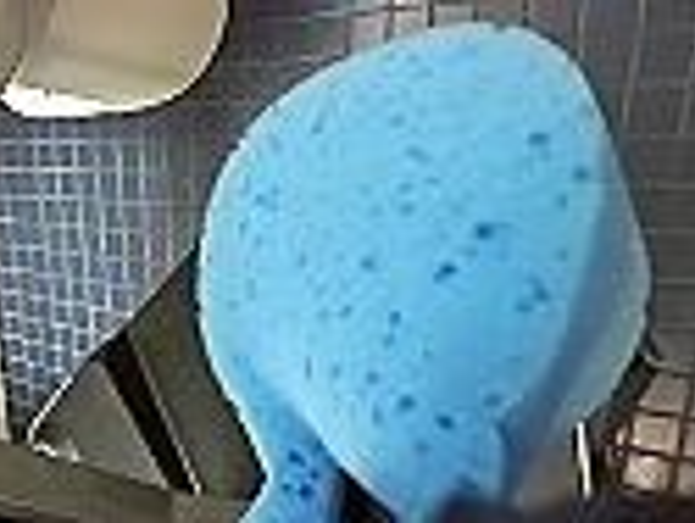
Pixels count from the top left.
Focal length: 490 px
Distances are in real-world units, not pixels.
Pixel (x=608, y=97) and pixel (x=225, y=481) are 57.7cm apart.
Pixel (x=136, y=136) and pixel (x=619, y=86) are 69.3cm apart.
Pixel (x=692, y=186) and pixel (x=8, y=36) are 67.7cm apart.
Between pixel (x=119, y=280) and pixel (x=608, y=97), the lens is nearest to pixel (x=608, y=97).
